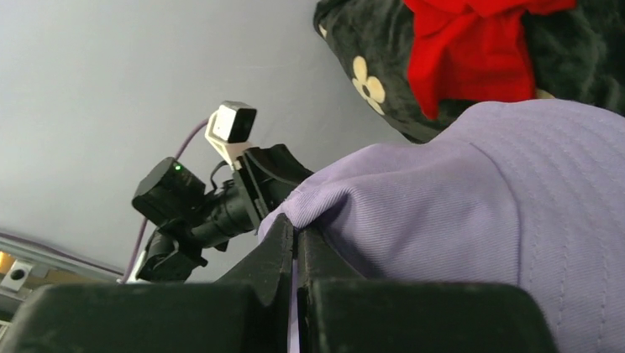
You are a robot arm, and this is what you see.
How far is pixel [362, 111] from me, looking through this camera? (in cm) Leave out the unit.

78.8

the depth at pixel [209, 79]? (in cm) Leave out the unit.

68.9

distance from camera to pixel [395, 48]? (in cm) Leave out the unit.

51.5

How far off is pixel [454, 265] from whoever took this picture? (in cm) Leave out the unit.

12.1

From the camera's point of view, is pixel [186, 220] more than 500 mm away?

No.

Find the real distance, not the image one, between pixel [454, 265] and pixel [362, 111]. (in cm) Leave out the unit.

69.1

